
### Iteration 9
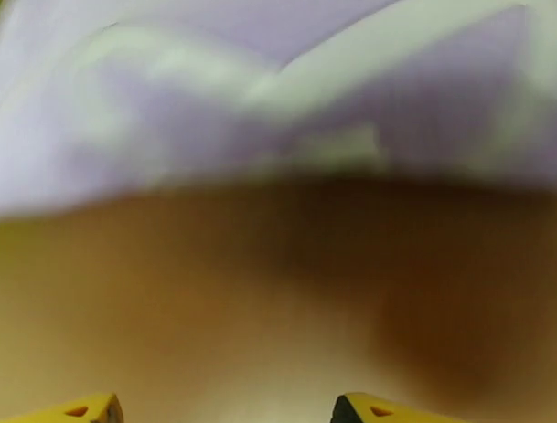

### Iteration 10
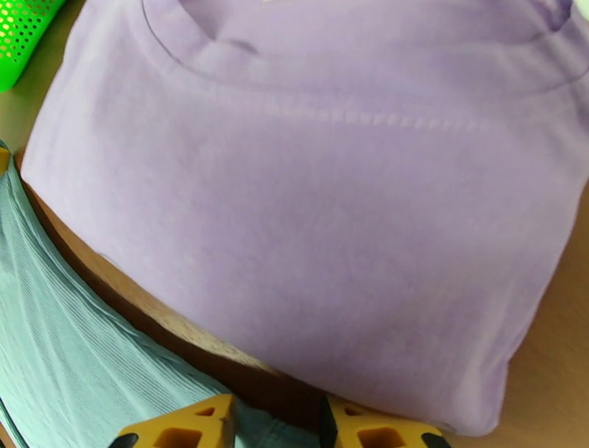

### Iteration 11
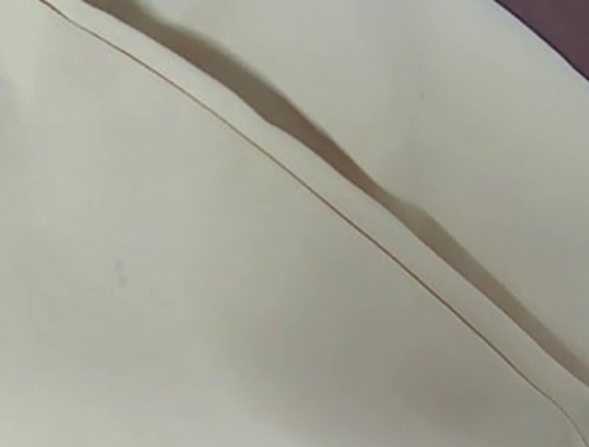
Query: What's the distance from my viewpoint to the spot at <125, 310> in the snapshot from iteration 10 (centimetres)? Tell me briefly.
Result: Approximately 12.2 centimeters.
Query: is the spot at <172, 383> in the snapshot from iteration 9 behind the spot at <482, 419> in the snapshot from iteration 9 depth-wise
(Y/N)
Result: Y
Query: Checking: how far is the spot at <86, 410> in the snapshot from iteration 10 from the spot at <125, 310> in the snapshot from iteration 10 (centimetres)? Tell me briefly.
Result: About 8.7 centimeters.
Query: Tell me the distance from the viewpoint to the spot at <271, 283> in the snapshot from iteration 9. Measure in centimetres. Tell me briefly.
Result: That's 13.0 centimeters.
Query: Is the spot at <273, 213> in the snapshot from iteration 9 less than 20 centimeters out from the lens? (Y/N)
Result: Y
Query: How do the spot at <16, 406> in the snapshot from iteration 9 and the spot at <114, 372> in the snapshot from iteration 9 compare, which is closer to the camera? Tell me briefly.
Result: The spot at <114, 372> in the snapshot from iteration 9 is nearer.
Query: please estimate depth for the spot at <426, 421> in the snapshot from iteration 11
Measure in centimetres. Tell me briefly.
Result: About 18.4 centimeters from the camera.
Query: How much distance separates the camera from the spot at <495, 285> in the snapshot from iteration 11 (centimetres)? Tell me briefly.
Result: It's roughly 18.7 centimeters from the lens.
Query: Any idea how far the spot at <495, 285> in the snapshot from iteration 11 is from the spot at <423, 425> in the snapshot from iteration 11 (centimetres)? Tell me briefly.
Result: Roughly 4.7 centimeters in a straight line.
